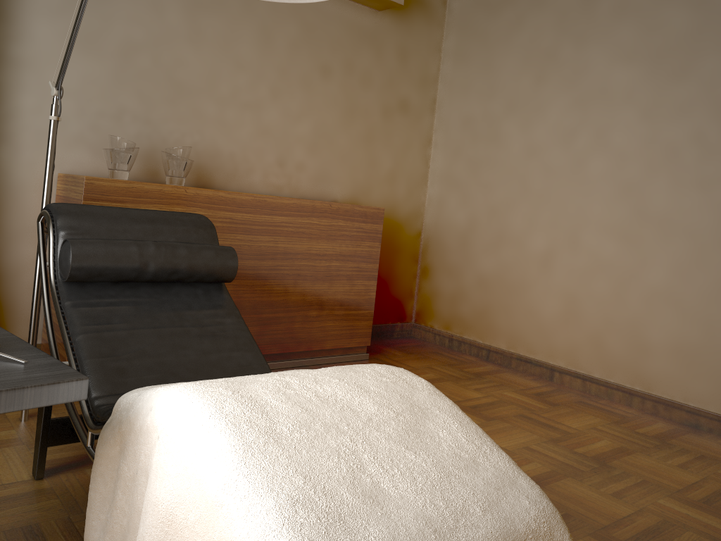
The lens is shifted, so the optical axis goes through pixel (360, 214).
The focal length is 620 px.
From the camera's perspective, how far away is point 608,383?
3.34 metres

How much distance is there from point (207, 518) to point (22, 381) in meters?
0.42

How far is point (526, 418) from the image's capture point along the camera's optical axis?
2872 millimetres

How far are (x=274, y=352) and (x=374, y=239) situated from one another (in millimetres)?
865

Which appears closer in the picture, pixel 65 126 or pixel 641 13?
pixel 65 126

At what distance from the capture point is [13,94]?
9.05ft

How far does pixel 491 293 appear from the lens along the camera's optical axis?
3.98m

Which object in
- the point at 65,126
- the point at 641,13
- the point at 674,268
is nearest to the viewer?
the point at 65,126

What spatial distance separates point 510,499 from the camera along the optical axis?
45.4 inches

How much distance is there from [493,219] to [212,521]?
324 cm

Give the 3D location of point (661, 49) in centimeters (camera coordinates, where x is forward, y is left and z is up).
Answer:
(326, -158, 86)

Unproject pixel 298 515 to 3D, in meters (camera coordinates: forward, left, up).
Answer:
(0.94, 0.09, -0.46)

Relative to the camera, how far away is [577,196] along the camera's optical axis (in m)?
3.56

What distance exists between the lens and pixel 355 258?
352cm

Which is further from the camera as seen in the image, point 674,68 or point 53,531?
point 674,68

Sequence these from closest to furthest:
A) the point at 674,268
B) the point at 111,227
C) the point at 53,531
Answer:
the point at 53,531, the point at 111,227, the point at 674,268

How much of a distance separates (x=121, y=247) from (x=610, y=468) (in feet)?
6.40

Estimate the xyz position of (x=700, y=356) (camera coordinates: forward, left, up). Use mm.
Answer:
(3006, -1645, -684)

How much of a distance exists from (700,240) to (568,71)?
124 centimetres

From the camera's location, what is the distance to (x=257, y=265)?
10.2 ft

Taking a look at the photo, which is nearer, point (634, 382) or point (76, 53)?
point (76, 53)

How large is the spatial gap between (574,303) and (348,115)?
1778 mm

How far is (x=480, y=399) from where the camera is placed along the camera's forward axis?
3.10 m
